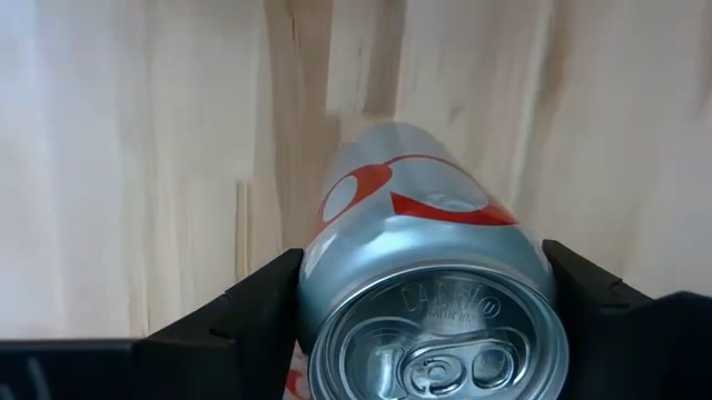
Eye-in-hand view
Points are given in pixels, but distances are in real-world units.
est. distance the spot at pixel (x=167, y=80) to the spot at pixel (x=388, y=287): 0.220 meters
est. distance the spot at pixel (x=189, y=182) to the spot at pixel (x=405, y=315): 0.210 meters
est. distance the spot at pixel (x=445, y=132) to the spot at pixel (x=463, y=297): 0.180 meters
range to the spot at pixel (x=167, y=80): 0.224 meters
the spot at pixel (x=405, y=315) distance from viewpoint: 0.071 meters
